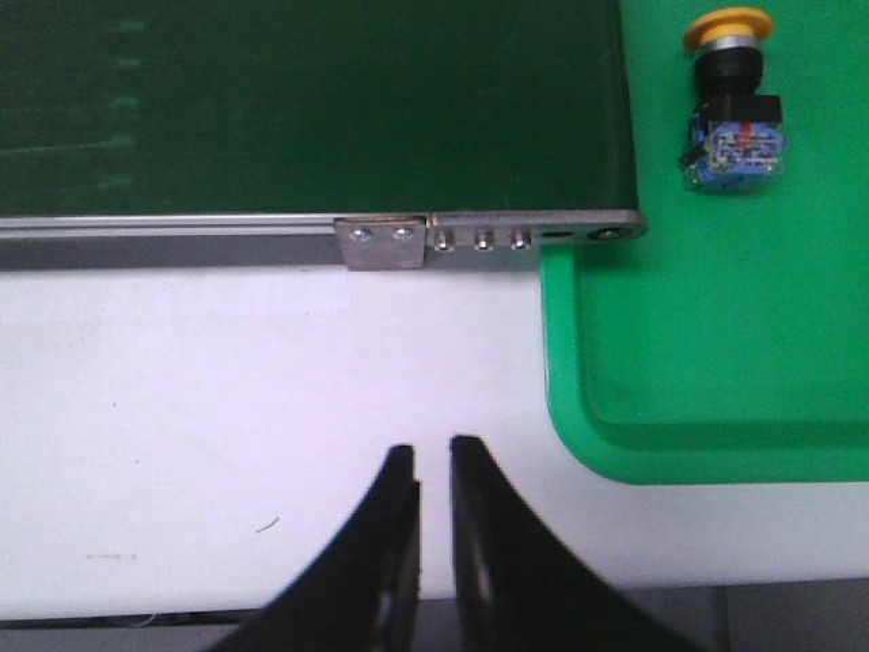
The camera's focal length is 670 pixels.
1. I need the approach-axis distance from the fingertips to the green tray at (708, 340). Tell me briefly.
About 18.4 centimeters along the axis.
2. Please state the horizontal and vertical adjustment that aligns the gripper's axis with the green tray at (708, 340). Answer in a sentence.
Move 12.2 centimeters right and 4.9 centimeters down.
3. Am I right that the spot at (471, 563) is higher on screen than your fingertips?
No.
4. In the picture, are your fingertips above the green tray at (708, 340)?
No.
